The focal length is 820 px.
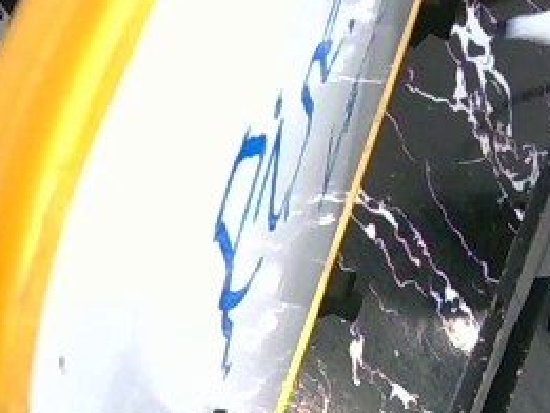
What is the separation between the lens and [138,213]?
0.076 metres

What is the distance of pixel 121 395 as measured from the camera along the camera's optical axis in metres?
0.085

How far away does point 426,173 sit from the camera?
1.422 feet

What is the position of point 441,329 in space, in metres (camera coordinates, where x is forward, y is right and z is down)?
(0.429, 0.083, 0.063)

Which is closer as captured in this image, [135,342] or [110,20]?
[110,20]

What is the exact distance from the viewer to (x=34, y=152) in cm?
6.1

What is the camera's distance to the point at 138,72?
0.225ft

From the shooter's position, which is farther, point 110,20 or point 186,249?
point 186,249

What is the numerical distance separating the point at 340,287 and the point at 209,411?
243 millimetres

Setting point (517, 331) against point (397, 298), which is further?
point (517, 331)

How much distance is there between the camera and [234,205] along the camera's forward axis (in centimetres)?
10.9

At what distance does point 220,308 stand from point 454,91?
365 millimetres

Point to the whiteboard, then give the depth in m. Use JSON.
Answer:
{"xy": [161, 135], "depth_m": 0.077}

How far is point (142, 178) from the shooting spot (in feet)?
0.248

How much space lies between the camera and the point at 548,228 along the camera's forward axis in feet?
1.697

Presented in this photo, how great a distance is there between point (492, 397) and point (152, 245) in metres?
0.411

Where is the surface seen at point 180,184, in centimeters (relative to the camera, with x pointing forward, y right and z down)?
(8.6, -1.0, -0.2)
